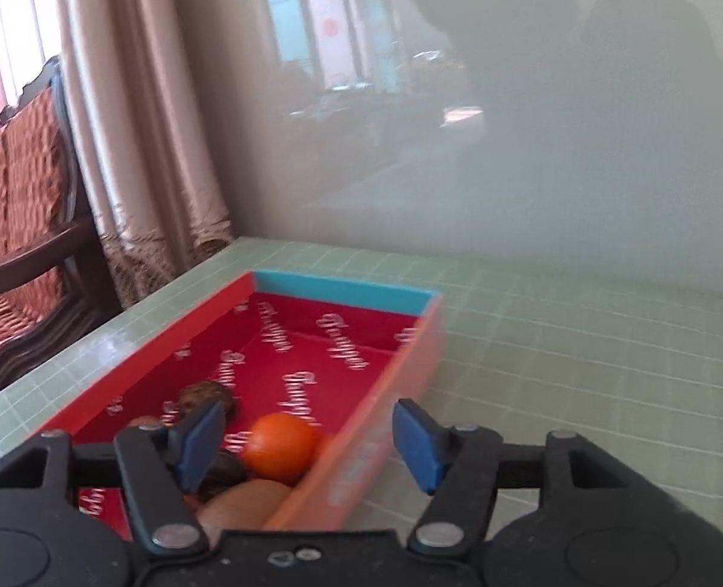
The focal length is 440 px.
Taking depth into account, what's the distance between the smooth dark fruit at 224,474 and the brown kiwi at 248,501 (inches)?
Answer: 1.3
Taking depth into account, what's the distance between pixel 530,176 and the glossy grey wall at 561,134 (inches)?
Answer: 2.2
Taking depth into account, what's the distance between the red box at 176,351 and pixel 303,20 (inches)?
Answer: 16.6
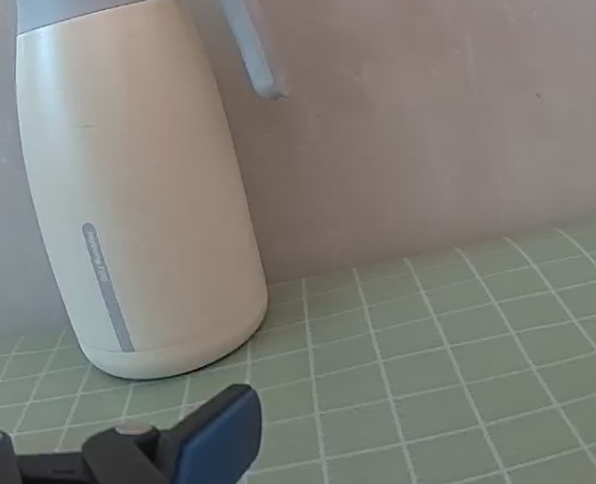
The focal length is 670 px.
Taking depth into account, what's the distance between pixel 261,191 and pixel 48,337 (inches)?
Answer: 7.7
Taking depth into account, what's the distance between pixel 548,230 and pixel 426,28 (inches)?
Answer: 6.7
Taking depth into account, what's the distance between pixel 489,176 and pixel 390,311 (inches)?
Answer: 5.7
